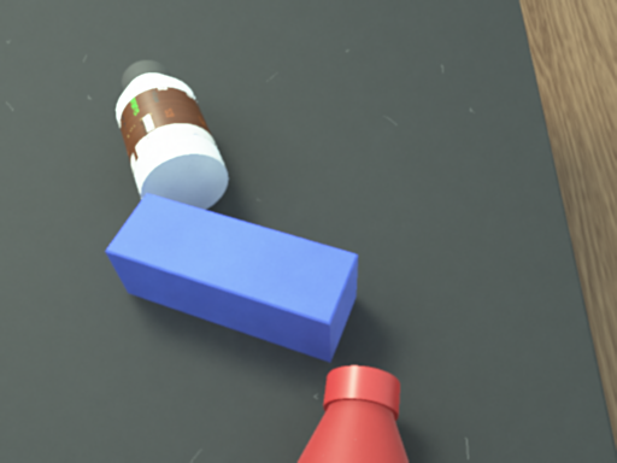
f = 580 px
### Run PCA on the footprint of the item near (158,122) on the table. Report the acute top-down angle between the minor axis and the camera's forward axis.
68 deg

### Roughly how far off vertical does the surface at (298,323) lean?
0 deg

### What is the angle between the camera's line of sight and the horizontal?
53 deg

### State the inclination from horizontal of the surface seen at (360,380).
4 deg

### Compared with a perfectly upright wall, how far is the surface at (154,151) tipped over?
67 deg

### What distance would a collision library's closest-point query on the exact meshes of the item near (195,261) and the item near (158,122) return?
10 mm

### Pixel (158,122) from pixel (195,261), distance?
87 mm

